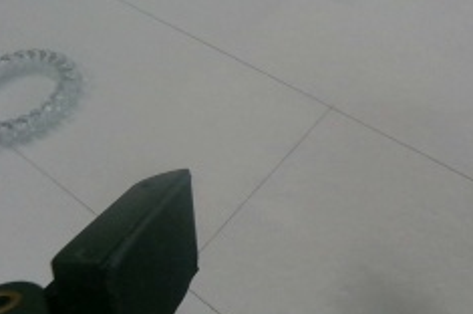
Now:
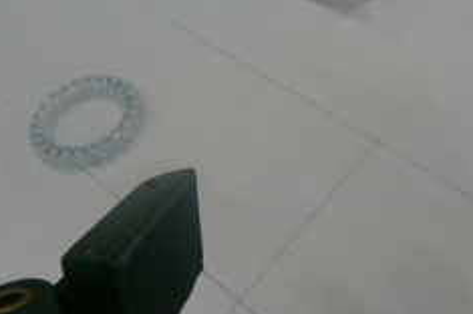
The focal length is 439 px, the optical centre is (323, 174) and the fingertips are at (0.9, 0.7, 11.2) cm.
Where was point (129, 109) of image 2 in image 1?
[63, 82]
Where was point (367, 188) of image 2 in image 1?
[321, 155]
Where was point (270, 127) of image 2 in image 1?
[217, 97]
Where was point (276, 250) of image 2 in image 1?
[220, 223]
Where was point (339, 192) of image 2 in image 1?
[290, 159]
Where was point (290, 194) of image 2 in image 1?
[237, 163]
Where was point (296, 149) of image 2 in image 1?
[244, 118]
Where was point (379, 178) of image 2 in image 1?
[335, 144]
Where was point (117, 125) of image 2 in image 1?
[49, 98]
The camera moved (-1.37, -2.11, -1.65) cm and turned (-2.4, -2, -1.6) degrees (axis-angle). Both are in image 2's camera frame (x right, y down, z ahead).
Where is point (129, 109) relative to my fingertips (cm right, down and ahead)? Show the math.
Match in image 1: (63, 82)
Lens distortion: small
Without the rotation = (63, 82) rotated by (2.4, 2, 1.6) degrees = (84, 58)
Parallax in y = 58 − 109 = -51 px
Pixels from centre = 58 − 174 = -116 px
Depth = (focal length × move down − pixels from centre × move ahead) / parallax = (439 × (-2.11) − (-116) × (-1.65)) / (-51) = (-926.29 − 191.4) / (-51) = -1117.69 / (-51) = 21.9 cm
Right of the camera = (x − centre x) × depth / focal length = (129 − 323) × 21.9 / 439 = -9.7 cm
Down from the camera = (y − centre y) × depth / focal length = (109 − 174) × 21.9 / 439 = -3.2 cm
Offset = (right, down, depth) − fingertips = (-9.7, -3.2, 21.9) − (0.9, 0.7, 11.2) = (-10.6, -3.9, 10.7) cm
Between the fingers? no
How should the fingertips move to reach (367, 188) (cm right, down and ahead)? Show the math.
Match in image 1: (321, 155)
Lens distortion: small
Without the rotation = (321, 155) rotated by (2.4, 2, 1.6) degrees = (337, 137)
Parallax in y = 137 − 188 = -51 px
Pixels from centre = 137 − 174 = -37 px
Depth = (focal length × move down − pixels from centre × move ahead) / parallax = (439 × (-2.11) − (-37) × (-1.65)) / (-51) = (-926.29 − 61.05) / (-51) = -987.34 / (-51) = 19.4 cm
Right of the camera = (x − centre x) × depth / focal length = (367 − 323) × 19.4 / 439 = 1.9 cm
Down from the camera = (y − centre y) × depth / focal length = (188 − 174) × 19.4 / 439 = 0.6 cm
Offset = (right, down, depth) − fingertips = (1.9, 0.6, 19.4) − (0.9, 0.7, 11.2) = (1.0, -0.1, 8.2) cm
Between the fingers? no
